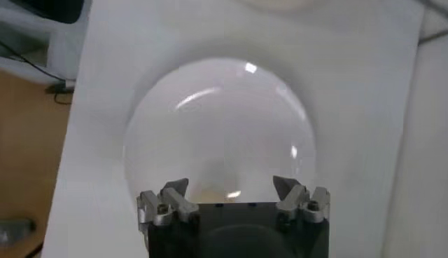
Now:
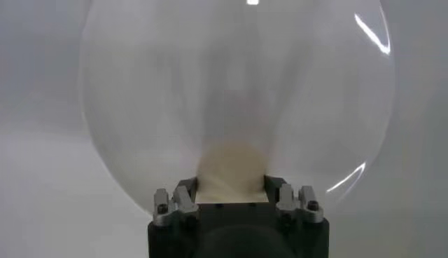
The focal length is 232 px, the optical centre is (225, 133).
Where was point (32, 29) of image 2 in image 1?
[99, 110]
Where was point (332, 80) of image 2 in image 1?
[277, 160]
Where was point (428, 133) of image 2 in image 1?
[340, 201]
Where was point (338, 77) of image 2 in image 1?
[281, 159]
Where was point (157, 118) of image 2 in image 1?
[163, 171]
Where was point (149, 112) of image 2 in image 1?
[159, 167]
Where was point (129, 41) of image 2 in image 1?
[155, 124]
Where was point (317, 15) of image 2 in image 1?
[270, 121]
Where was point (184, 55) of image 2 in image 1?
[186, 135]
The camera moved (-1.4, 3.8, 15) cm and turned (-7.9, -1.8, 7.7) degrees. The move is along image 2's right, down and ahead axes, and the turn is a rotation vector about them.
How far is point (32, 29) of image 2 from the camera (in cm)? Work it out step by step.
In image 1: (99, 110)
Lens distortion: small
Corrected for the turn = (99, 110) rotated by (7.9, 1.8, -7.7) degrees = (102, 95)
Disparity in x = 102 - 32 = 70 px
Pixels from centre = 102 - 225 = -123 px
Depth = (focal length * move right - pixels from centre * move ahead) / disparity = (232 * (-1.4) - (-123) * 15) / 70 = (-324.8 - (-1845)) / 70 = 1520.2 / 70 = 21.7 cm
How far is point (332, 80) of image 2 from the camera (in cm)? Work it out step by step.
In image 1: (277, 160)
Lens distortion: small
Corrected for the turn = (277, 160) rotated by (7.9, 1.8, -7.7) degrees = (285, 120)
Disparity in x = 285 - 332 = -47 px
Pixels from centre = 285 - 225 = 60 px
Depth = (focal length * move right - pixels from centre * move ahead) / disparity = (232 * (-1.4) - 60 * 15) / (-47) = (-324.8 - 900) / (-47) = -1224.8 / (-47) = 26.1 cm
